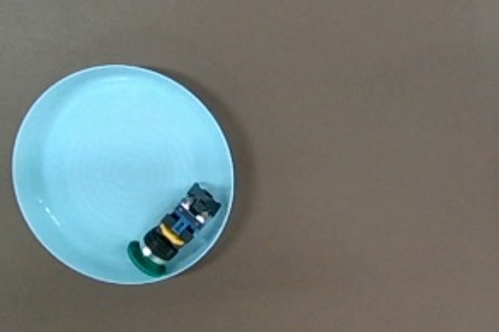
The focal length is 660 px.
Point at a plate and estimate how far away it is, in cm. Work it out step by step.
Location: (113, 145)
Edge pixels: (43, 94), (203, 254)
Span in the image = sqrt((203 - 43)^2 + (254 - 94)^2) = 226 px
True span: about 18.4 cm
Distance = focal length * true span / span in the image = 660 * 18.4 / 226 = 53.7 cm
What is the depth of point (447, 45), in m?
0.53
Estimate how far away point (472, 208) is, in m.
0.56
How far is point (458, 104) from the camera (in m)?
0.54
